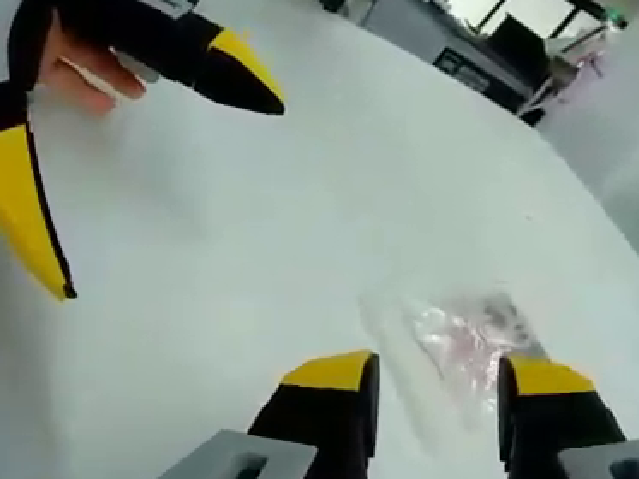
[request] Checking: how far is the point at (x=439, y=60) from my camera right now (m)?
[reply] approx. 2.1 m
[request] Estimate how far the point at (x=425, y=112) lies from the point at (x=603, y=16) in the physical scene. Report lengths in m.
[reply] approx. 3.9 m
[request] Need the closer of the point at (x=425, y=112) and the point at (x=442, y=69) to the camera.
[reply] the point at (x=425, y=112)
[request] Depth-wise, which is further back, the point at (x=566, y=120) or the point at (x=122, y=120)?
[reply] the point at (x=566, y=120)
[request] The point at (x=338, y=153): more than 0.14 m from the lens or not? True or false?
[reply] true
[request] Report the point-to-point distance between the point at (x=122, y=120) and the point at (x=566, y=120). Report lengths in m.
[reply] approx. 3.0 m
